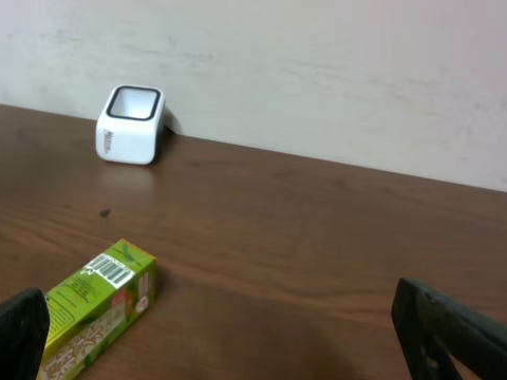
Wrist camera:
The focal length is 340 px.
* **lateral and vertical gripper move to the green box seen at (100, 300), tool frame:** Left by 0.073 m, then down by 0.087 m.
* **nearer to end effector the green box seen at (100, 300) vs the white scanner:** The green box.
